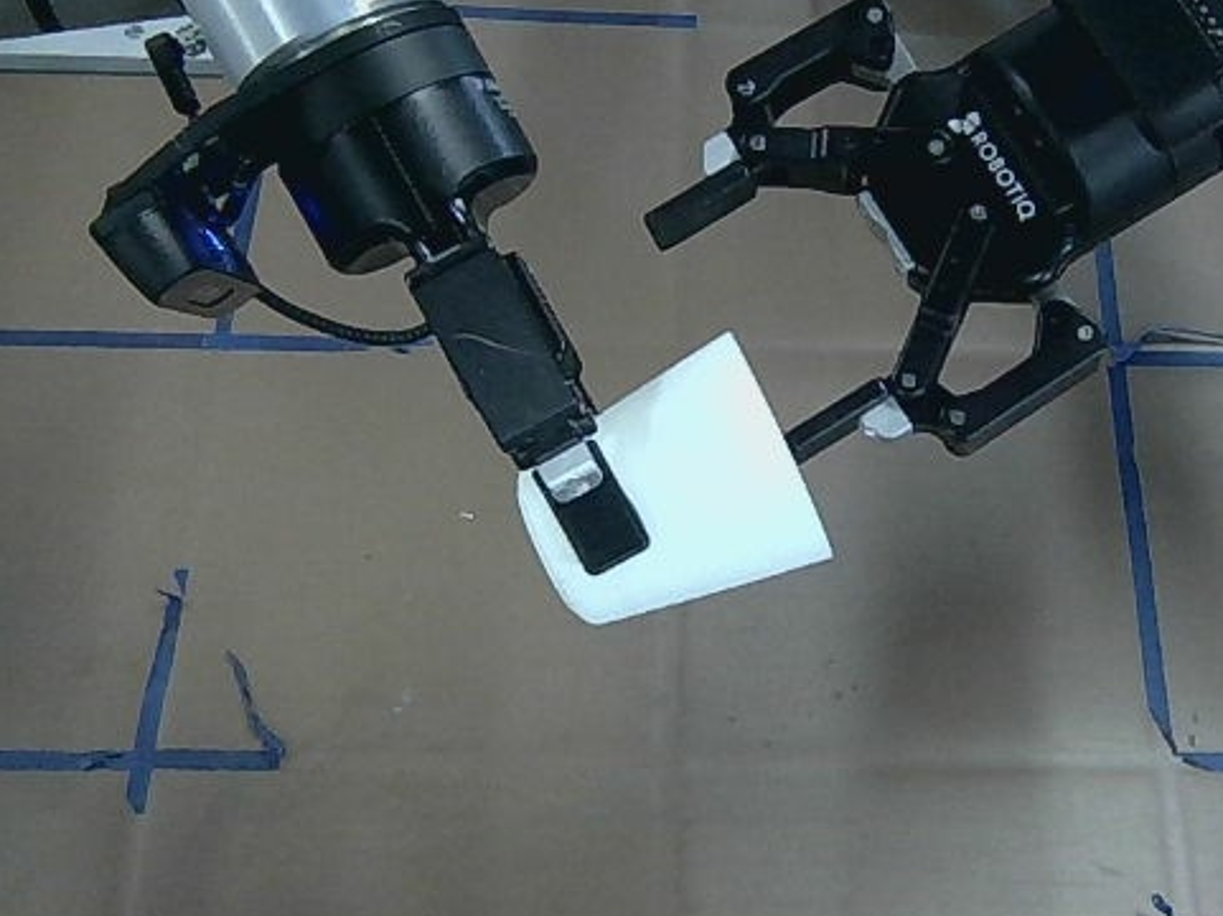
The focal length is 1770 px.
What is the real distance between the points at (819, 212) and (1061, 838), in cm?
39.4
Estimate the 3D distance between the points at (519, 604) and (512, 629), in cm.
1.6
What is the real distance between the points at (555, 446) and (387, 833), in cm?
36.4
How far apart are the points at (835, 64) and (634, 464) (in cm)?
14.7
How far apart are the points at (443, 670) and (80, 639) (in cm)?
17.9
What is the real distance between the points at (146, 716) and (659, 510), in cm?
42.0
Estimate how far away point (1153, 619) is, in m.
0.902
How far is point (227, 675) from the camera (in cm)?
86.3
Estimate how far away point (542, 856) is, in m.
0.826
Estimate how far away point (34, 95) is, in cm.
103.9
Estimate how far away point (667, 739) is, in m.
0.859
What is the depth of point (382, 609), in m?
0.891
